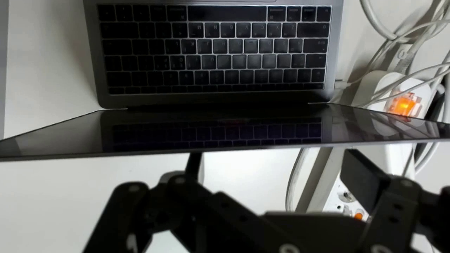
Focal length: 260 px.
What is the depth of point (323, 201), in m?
0.362
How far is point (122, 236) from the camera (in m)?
0.082
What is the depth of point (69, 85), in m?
0.317
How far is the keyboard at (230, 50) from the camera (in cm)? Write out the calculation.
True span ≈ 27.5 cm
Edges: (102, 49), (327, 51)
Apparent span = √((327 - 102)² + (51 - 49)²) = 225 px
Distance = focal length · true span / apparent span = 260 · 27.5 / 225 = 31.8 cm
